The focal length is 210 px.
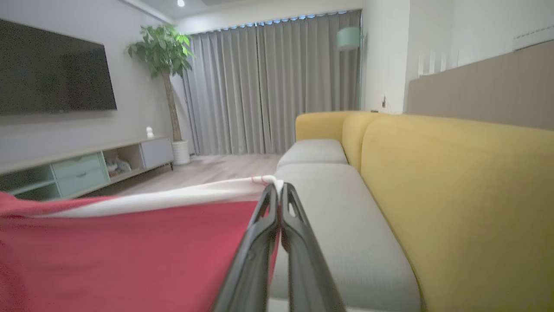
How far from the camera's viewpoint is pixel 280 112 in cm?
365.4

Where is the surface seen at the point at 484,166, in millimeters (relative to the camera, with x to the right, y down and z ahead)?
(398, -14, 396)

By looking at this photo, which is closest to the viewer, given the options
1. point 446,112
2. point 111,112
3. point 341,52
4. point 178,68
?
point 446,112

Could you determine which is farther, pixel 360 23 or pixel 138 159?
pixel 360 23

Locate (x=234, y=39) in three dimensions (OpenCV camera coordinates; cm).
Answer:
(-69.3, -219.0, 344.7)

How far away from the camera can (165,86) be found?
3113 mm

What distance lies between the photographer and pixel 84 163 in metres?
1.90

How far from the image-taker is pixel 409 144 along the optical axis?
711 mm

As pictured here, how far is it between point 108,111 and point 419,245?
3152mm

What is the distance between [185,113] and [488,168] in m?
4.18

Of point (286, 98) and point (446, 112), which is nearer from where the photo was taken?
point (446, 112)

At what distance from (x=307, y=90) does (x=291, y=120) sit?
1.774 ft

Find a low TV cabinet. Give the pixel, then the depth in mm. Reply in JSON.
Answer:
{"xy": [78, 168], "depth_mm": 1846}

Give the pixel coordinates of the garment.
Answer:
(129, 255)

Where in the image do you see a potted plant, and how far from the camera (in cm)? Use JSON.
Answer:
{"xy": [162, 51], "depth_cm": 286.4}

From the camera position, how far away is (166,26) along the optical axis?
9.828 ft

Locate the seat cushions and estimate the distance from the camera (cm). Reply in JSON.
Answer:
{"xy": [346, 243], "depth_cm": 63.0}

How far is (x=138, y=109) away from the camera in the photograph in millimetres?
2855

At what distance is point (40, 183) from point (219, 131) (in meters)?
2.61

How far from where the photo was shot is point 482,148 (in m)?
0.42

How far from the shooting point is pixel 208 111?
3872 millimetres
